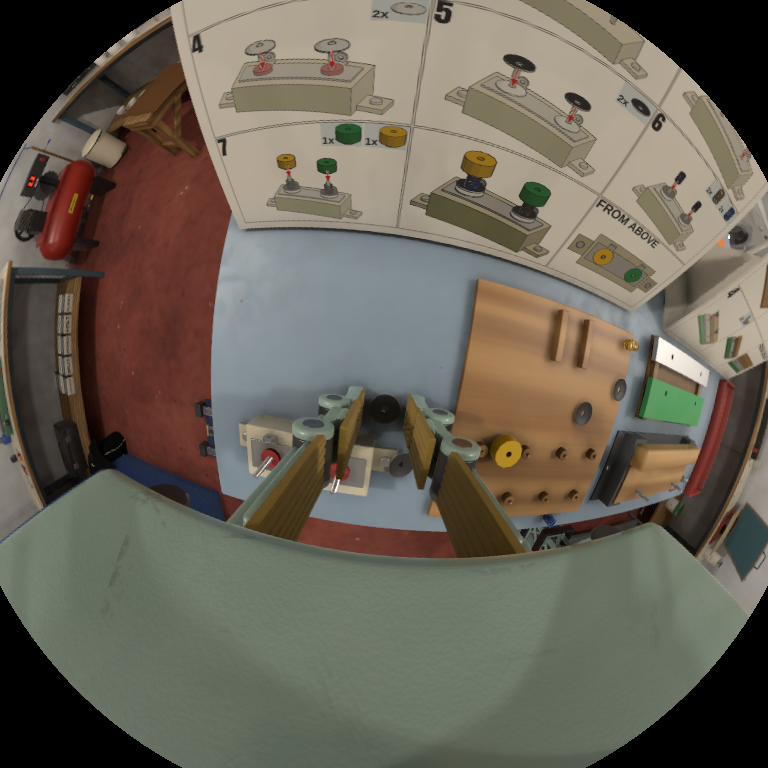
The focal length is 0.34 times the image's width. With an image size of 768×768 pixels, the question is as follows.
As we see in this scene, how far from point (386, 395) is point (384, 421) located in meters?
0.02

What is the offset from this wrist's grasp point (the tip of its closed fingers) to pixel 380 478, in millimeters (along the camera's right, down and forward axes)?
(-4, 64, 41)

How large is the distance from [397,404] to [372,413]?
0.02 metres

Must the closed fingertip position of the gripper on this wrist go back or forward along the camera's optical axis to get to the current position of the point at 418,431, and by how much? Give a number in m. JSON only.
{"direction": "back", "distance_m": 0.041}

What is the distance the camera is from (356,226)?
18.3 cm

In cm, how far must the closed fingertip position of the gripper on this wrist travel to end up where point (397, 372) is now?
4.2

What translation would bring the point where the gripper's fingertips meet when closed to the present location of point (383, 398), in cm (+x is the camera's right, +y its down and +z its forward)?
(-0.1, -1.4, 2.2)

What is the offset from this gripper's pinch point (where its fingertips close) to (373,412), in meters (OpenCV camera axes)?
(-0.009, -0.002, 0.024)

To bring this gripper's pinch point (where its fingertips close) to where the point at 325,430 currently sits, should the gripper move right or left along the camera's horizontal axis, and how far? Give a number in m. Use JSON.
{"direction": "left", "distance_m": 0.028}

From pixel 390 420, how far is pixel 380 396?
0.91 inches

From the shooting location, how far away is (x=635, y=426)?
0.758 ft

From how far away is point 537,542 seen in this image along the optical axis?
65.6 centimetres

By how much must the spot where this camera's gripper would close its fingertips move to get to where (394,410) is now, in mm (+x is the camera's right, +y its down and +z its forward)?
(9, -4, 25)

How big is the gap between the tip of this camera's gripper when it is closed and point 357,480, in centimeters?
5.8

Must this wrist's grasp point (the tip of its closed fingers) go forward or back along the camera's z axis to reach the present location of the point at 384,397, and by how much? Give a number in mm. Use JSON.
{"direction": "forward", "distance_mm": 22}

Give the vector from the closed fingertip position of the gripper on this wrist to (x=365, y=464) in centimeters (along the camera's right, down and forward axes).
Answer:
(-1.5, 3.8, 0.2)

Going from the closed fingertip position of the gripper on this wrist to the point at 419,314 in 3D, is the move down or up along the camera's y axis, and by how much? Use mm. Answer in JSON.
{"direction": "up", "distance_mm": 83}

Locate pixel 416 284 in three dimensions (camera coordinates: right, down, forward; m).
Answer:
(0.027, -0.081, 0.202)

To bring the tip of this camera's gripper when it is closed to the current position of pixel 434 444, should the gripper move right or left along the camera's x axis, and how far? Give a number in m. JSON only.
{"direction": "right", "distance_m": 0.026}

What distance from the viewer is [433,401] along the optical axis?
22.3 cm
